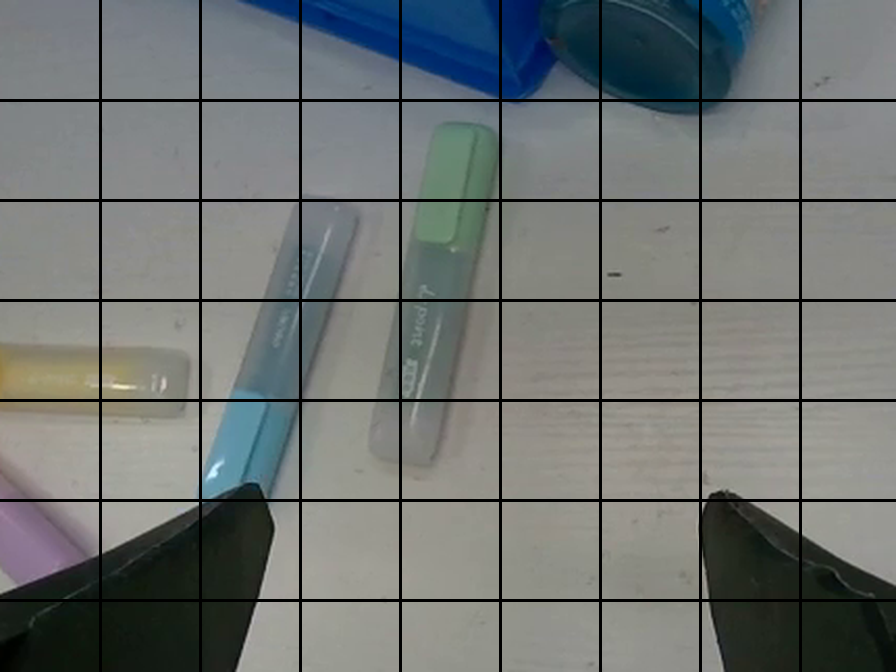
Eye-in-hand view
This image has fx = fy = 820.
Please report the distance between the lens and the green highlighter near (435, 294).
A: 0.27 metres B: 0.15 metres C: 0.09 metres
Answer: A
